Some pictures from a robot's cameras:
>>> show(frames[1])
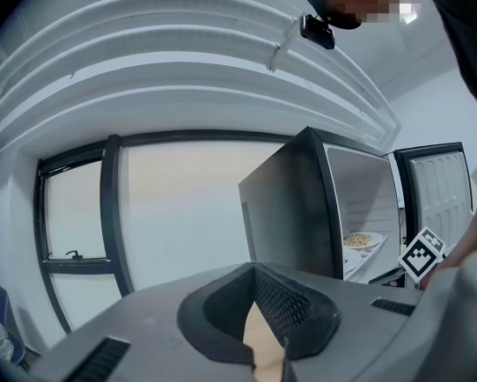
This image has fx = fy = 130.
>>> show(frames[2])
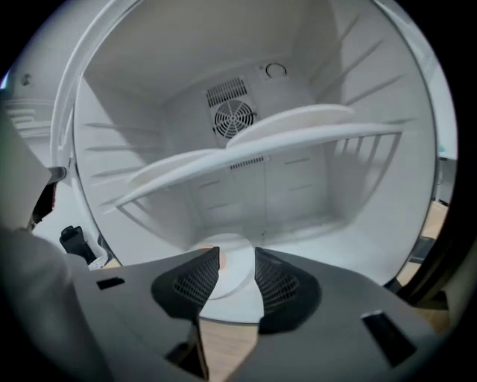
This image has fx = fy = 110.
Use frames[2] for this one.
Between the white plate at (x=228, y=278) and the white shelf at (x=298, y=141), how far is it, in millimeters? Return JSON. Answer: {"value_mm": 201}
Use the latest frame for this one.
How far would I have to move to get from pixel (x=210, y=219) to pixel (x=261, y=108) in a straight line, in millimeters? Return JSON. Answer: {"value_mm": 287}
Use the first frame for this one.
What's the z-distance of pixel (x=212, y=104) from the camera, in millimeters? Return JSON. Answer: {"value_mm": 751}
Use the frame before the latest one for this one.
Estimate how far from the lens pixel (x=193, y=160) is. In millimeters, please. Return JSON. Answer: {"value_mm": 946}
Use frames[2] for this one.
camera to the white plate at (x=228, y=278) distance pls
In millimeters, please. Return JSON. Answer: {"value_mm": 157}
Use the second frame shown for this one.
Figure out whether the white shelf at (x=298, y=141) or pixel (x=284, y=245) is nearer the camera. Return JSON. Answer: {"value": "white shelf at (x=298, y=141)"}
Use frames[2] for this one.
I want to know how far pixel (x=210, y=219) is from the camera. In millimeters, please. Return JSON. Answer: {"value_mm": 292}
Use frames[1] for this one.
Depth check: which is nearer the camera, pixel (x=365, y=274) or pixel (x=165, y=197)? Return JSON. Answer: {"value": "pixel (x=365, y=274)"}
